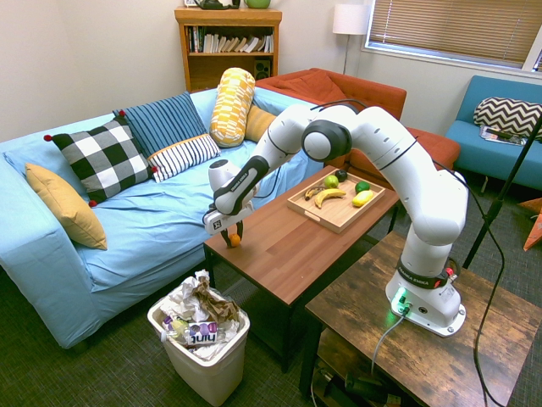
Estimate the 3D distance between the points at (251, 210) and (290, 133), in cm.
47.2
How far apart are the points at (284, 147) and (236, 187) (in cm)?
19.3
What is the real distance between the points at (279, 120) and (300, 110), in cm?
6.7
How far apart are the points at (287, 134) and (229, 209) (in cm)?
30.5
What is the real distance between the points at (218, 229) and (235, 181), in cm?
28.8
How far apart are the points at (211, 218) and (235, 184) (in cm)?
23.6
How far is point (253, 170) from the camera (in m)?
0.962
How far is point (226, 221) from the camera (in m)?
1.233
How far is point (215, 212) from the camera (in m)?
1.202
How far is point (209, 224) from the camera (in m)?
1.187
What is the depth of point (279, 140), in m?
0.912
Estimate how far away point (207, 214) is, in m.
1.182
